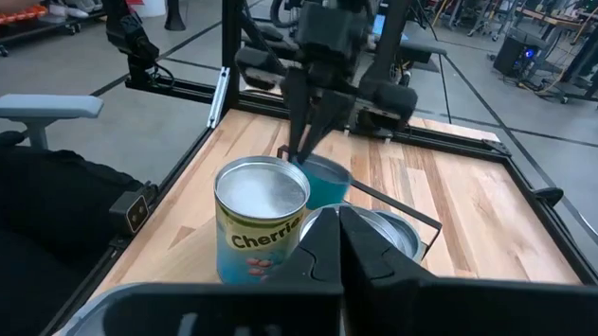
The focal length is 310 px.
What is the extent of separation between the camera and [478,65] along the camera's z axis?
504.5 cm

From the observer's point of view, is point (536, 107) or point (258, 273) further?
point (536, 107)

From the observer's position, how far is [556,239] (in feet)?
1.904

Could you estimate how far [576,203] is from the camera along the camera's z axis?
2.271 m

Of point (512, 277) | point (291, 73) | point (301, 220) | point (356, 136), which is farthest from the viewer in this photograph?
point (356, 136)

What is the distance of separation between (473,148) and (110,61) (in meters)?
3.487

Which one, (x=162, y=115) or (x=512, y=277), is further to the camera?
(x=162, y=115)

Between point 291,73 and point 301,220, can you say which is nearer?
point 301,220

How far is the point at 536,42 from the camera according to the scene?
14.209ft

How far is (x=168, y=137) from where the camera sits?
2.213 metres

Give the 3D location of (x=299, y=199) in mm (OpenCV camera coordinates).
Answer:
(1, 22, 217)

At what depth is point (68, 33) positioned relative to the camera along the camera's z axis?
3.611m

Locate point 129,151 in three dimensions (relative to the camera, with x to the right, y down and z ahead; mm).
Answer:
(-1112, -106, 2024)

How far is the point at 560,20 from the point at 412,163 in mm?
5147

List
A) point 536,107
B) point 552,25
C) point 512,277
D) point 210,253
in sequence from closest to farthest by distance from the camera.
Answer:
1. point 210,253
2. point 512,277
3. point 536,107
4. point 552,25

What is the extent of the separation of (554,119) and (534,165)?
1.492m

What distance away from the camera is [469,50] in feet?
17.398

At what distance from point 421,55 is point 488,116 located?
9.147 feet

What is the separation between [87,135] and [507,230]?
95.22 inches

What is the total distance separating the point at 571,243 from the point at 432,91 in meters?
3.562

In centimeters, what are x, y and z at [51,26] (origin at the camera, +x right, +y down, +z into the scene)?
(-274.1, -157.5, 343.3)

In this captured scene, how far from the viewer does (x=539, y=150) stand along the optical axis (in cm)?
290.3

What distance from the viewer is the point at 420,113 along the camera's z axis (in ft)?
10.418
